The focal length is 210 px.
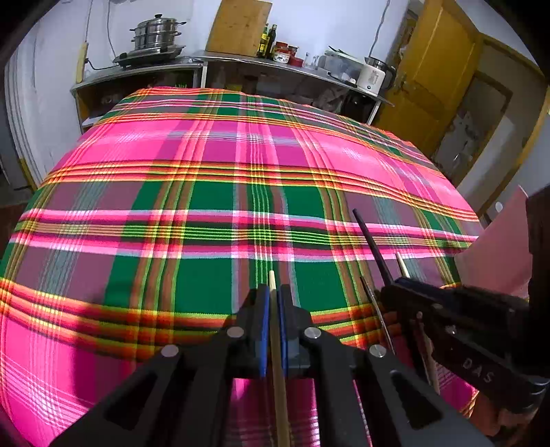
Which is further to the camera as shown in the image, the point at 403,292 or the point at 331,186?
the point at 331,186

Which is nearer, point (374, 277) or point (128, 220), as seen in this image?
point (128, 220)

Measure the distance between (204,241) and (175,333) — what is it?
0.063 meters

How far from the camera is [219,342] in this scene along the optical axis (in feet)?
0.241

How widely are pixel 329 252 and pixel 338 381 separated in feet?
0.364

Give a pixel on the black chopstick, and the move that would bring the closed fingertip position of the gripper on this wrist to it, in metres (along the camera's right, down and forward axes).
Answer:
(369, 240), offset (0.087, -0.031, 0.043)

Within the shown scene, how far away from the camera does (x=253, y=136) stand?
234mm

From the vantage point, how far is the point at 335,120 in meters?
0.364

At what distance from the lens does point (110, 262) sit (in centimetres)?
10.9

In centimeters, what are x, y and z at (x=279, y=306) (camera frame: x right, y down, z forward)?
(0.4, 3.6, 10.3)

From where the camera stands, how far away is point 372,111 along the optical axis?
1.045 meters

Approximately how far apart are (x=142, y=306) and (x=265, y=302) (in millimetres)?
71

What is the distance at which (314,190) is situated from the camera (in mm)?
191

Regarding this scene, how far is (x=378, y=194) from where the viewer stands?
21.7 centimetres

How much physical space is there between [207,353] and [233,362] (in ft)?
0.034

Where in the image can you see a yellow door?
(433, 69)

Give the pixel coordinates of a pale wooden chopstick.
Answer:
(275, 344)

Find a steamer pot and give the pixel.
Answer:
(156, 32)

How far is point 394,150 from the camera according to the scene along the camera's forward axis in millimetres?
371

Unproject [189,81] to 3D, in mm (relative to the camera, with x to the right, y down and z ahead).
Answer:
(-400, -752, 765)

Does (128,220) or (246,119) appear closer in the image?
(128,220)
